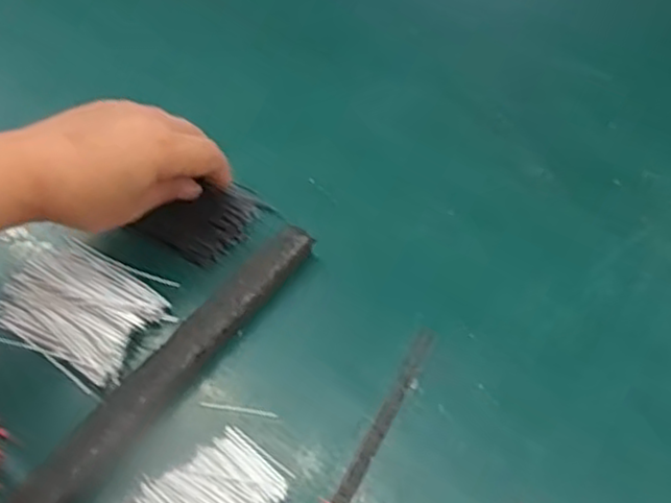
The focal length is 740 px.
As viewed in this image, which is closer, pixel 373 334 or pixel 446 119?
pixel 373 334

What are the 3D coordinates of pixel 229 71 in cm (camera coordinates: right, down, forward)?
(-9.5, -16.1, 64.1)

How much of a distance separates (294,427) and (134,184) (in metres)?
0.159

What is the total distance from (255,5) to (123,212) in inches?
14.45

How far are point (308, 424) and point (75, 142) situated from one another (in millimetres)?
198

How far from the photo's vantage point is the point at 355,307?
454 mm

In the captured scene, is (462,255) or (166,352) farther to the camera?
(462,255)

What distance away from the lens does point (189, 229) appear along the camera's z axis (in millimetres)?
462

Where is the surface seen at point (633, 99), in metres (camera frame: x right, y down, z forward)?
(0.234, -0.121, 0.597)

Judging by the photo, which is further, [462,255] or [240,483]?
[462,255]

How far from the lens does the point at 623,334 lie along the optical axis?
1.478 feet

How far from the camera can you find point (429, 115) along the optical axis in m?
0.562

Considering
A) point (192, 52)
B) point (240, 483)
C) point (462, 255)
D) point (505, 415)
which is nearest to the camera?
point (240, 483)

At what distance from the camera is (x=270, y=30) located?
692mm

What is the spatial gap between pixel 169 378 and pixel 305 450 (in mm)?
81

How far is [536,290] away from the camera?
1.535ft

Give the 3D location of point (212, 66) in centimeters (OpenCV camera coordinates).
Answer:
(-11.2, -16.8, 65.0)

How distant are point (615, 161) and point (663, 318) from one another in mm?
134

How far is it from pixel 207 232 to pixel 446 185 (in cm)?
16.8

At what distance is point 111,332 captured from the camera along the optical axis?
416 mm

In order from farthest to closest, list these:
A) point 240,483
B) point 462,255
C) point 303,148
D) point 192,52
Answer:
point 192,52, point 303,148, point 462,255, point 240,483

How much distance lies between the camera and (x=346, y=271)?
469mm

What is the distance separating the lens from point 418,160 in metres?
0.529
